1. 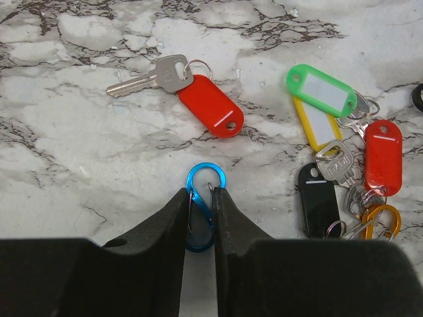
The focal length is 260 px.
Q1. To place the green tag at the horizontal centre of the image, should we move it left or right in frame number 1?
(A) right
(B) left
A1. B

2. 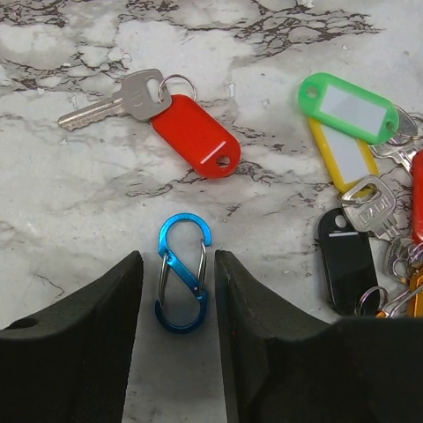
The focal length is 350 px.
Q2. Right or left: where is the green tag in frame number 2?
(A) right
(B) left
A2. A

